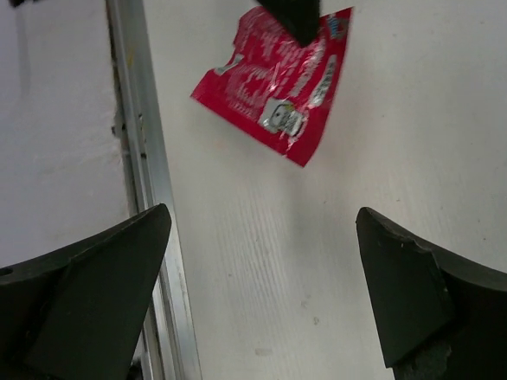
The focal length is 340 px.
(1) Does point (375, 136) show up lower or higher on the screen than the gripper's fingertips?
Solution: In the image, point (375, 136) appears higher than the gripper's fingertips.
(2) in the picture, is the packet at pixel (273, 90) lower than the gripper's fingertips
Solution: No.
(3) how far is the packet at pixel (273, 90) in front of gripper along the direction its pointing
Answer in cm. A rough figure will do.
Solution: The fingertips would come level with the packet at pixel (273, 90) after a forward move of 9 centimetres.
